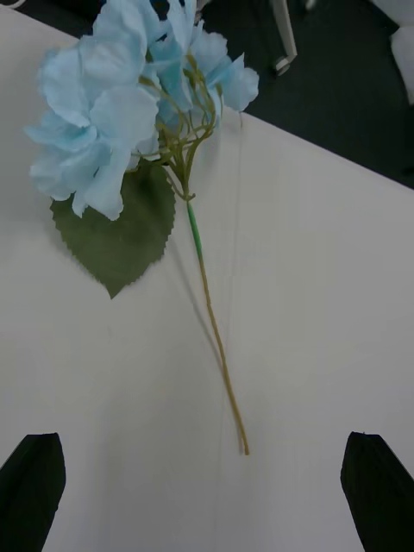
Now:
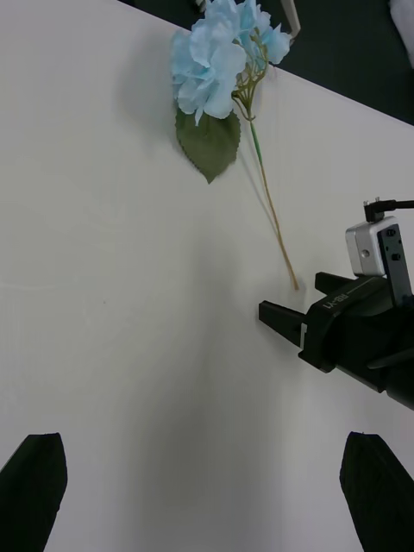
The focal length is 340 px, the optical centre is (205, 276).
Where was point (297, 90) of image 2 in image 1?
[273, 146]
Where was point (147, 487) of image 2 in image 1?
out of view
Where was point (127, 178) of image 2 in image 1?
out of view
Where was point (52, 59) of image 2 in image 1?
out of view
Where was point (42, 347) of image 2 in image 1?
out of view
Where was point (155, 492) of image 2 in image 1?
out of view
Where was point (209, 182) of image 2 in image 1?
[111, 295]
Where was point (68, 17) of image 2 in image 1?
out of view
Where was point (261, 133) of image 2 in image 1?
[211, 211]
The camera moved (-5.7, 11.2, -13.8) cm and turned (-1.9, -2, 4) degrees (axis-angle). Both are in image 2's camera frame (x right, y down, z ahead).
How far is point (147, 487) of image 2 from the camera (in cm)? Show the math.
Match in image 1: out of view, so can't triangulate
Depth by eye ≈ 30.6 cm
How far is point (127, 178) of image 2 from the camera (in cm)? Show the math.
Match in image 1: out of view, so can't triangulate
Depth by eye ≈ 32.6 cm
